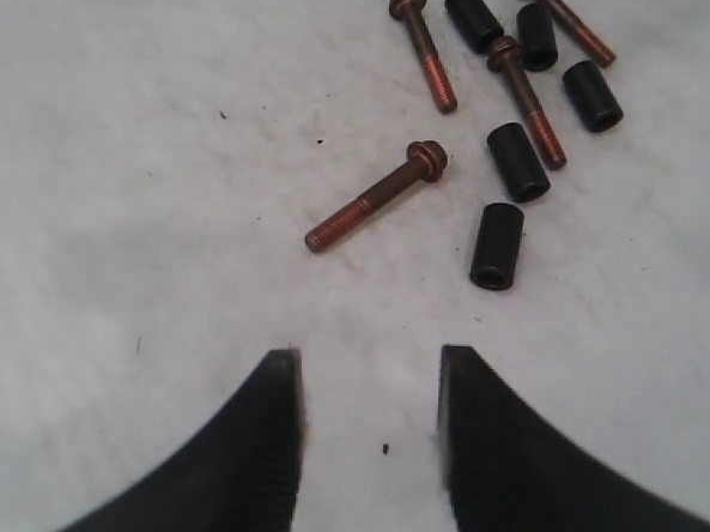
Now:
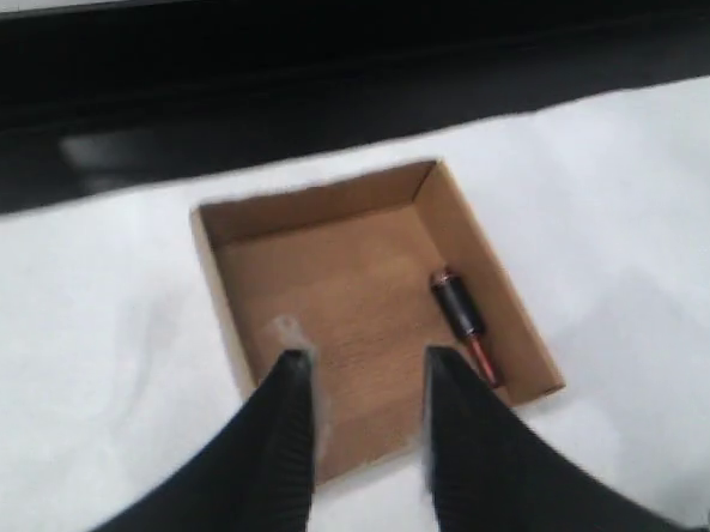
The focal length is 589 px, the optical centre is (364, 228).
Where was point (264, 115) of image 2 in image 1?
out of view
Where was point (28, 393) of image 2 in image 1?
out of view
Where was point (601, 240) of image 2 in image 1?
out of view
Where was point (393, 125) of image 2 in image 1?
out of view
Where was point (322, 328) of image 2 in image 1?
out of view
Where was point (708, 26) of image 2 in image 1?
out of view
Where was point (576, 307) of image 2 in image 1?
out of view
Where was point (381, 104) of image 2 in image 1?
out of view
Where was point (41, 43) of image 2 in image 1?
out of view
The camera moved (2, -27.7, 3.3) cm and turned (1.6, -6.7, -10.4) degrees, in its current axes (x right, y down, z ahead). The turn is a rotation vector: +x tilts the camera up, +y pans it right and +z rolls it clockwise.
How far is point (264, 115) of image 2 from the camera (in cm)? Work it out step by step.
Match in image 1: out of view, so can't triangulate
Depth by eye ≈ 42.7 cm
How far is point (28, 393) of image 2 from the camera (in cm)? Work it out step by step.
Match in image 1: out of view, so can't triangulate
Depth by eye ≈ 30.2 cm
